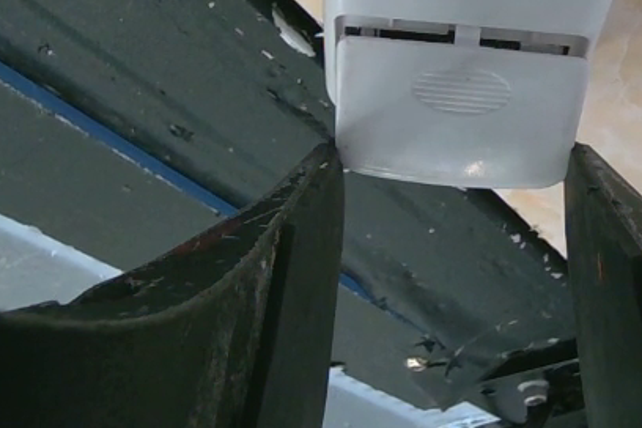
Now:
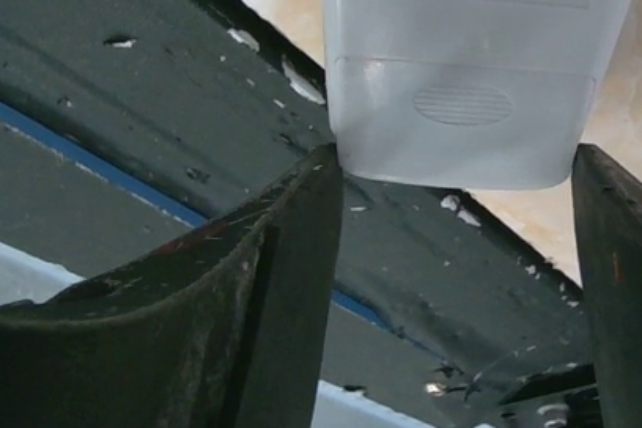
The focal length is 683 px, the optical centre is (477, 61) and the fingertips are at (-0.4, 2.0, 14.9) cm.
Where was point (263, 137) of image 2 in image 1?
[250, 92]
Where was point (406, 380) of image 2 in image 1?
[387, 354]
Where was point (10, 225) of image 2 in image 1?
out of view
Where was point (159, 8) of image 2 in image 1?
out of view
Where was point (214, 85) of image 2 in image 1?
[201, 34]
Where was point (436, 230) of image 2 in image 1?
[422, 195]
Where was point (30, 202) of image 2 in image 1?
[6, 157]
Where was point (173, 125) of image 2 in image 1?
[157, 76]
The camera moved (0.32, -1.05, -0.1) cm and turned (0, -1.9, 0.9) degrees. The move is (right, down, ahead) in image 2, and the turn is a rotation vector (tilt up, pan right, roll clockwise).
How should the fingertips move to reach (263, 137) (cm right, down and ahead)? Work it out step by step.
Same point in image 1: (250, 92)
Lens distortion: small
Corrected for the turn = (250, 92) rotated by (0, 1.9, -0.9) degrees = (275, 95)
Shift in y = 95 - 137 = -42 px
Pixels from centre = 95 - 61 = 34 px
Depth = (focal length × move down - pixels from centre × move ahead) / shift = (683 × (-1.05) - 34 × (-0.1)) / (-42) = (-717.15 - (-3.4)) / (-42) = -713.75 / (-42) = 17.0 cm
Right of the camera = (x - centre x) × depth / focal length = (263 - 477) × 17.0 / 683 = -5.3 cm
Down from the camera = (y - centre y) × depth / focal length = (137 - 61) × 17.0 / 683 = 1.9 cm
From the fingertips = (right, down, depth) - fingertips = (-5.3, 1.9, 17.0) - (-0.4, 2.0, 14.9) = (-4.9, -0.1, 2.1) cm
Is that point where the fingertips would close? maybe
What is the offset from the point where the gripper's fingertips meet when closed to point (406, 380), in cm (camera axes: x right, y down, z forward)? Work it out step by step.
Same point in image 1: (387, 354)
Lens distortion: small
Corrected for the turn = (387, 354) rotated by (0, 1.9, -0.9) degrees = (415, 354)
Shift in y = 354 - 380 = -26 px
Pixels from centre = 354 - 61 = 293 px
Depth = (focal length × move down - pixels from centre × move ahead) / shift = (683 × (-1.05) - 293 × (-0.1)) / (-26) = (-717.15 - (-29.3)) / (-26) = -687.85 / (-26) = 26.5 cm
Right of the camera = (x - centre x) × depth / focal length = (406 - 477) × 26.5 / 683 = -2.8 cm
Down from the camera = (y - centre y) × depth / focal length = (380 - 61) × 26.5 / 683 = 12.4 cm
From the fingertips = (right, down, depth) - fingertips = (-2.8, 12.4, 26.5) - (-0.4, 2.0, 14.9) = (-2.4, 10.4, 11.6) cm
Is that point where the fingertips would close? no
